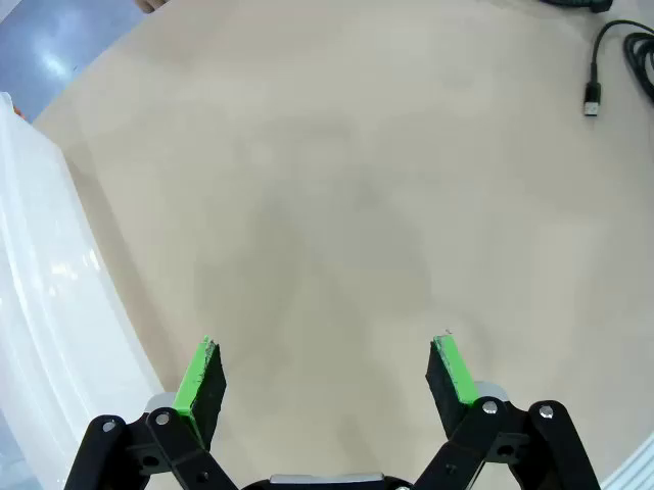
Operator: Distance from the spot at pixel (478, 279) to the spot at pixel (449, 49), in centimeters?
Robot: 18.1
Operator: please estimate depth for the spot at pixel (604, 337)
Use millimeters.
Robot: 217
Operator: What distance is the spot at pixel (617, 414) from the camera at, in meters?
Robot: 0.208
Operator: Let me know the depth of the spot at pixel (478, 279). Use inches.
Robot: 9.2
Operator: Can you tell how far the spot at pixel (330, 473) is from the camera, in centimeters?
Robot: 23.1
